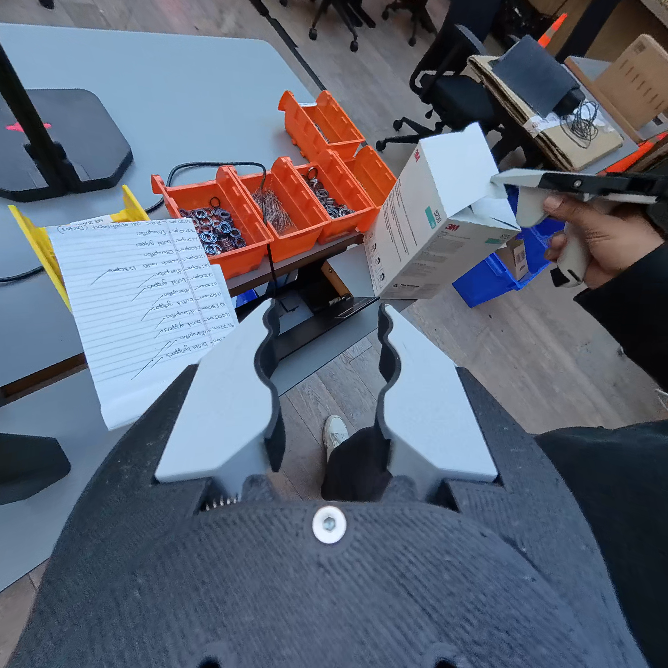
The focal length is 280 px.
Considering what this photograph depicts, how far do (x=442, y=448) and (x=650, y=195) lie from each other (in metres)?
0.354

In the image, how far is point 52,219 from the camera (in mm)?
378

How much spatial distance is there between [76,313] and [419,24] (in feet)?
15.518

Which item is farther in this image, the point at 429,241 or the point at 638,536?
the point at 429,241

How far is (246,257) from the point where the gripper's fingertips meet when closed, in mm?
299

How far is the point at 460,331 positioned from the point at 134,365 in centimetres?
167.3

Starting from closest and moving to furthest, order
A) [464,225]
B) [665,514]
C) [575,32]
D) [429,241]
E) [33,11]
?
[665,514], [464,225], [429,241], [33,11], [575,32]

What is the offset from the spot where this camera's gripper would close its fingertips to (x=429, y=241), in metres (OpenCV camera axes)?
(0.134, -0.115, 0.240)

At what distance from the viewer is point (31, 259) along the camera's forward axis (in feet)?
1.154

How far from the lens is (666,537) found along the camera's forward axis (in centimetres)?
15.8

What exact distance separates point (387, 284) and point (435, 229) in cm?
13.7

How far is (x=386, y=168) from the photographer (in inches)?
22.27

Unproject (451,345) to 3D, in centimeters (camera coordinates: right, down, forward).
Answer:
(66.1, 6.4, 158.2)

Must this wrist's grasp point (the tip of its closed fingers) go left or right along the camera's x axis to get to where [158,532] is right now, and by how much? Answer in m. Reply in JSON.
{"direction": "left", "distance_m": 0.033}

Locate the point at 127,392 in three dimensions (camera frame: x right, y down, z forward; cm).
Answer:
(-18.2, 5.2, 24.6)

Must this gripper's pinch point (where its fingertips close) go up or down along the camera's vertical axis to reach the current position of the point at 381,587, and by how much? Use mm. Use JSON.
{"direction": "down", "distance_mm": 53}

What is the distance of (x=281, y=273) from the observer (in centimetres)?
49.8

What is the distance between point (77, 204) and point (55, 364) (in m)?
0.234

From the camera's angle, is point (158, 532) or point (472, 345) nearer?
point (158, 532)

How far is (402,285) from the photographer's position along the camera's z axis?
502 mm

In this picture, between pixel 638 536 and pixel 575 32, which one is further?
pixel 575 32

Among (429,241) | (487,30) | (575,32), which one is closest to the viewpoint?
(429,241)

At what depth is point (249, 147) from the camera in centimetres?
55.8

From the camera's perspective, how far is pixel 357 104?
2141 mm

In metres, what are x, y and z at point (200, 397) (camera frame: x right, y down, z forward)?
(-0.038, 0.018, 0.081)

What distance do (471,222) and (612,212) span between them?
132 millimetres

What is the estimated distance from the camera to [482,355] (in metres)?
1.642
